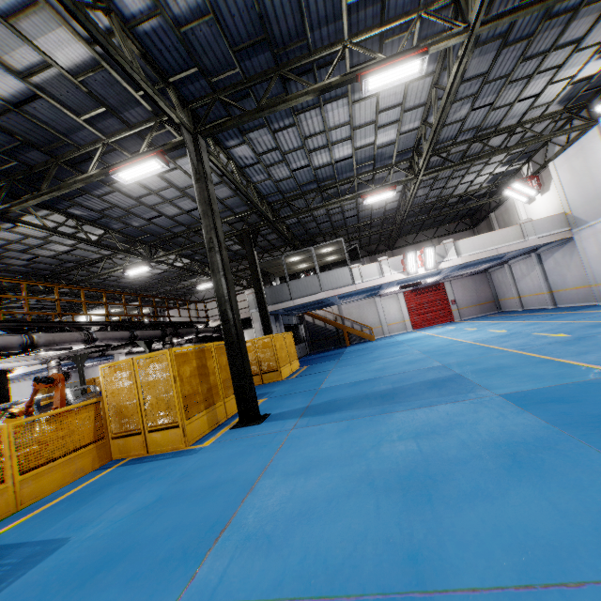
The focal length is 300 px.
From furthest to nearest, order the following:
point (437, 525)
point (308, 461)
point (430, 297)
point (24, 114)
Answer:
point (430, 297) > point (24, 114) > point (308, 461) > point (437, 525)

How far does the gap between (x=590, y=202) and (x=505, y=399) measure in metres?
15.3

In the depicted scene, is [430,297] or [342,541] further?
[430,297]

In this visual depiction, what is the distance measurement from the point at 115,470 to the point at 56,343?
18.0ft

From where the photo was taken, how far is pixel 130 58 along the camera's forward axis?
651 cm

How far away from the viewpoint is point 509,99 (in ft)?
39.4

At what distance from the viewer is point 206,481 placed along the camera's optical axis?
184 inches

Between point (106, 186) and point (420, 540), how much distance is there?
14.0 metres

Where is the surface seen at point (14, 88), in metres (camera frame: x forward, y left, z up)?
(7.27, 6.92, 5.12)

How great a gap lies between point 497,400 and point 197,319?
31.7 m

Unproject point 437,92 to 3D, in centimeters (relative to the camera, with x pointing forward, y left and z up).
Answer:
(1030, -469, 713)

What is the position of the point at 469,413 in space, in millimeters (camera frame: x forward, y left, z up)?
(4969, -2787, -1871)

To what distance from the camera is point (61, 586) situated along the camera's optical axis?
295 centimetres

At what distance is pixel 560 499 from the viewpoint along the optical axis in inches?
102

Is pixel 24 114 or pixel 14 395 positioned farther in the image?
pixel 14 395

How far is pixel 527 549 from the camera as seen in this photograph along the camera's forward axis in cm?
217

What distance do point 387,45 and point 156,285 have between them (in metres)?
24.9

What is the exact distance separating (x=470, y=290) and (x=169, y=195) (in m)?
26.2

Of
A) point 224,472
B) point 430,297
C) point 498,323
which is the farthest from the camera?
point 430,297

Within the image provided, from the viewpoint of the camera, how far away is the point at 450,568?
2.16m

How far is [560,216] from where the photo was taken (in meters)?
16.3

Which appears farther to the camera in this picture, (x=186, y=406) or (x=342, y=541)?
(x=186, y=406)

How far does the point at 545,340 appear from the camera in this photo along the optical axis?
9.58 meters
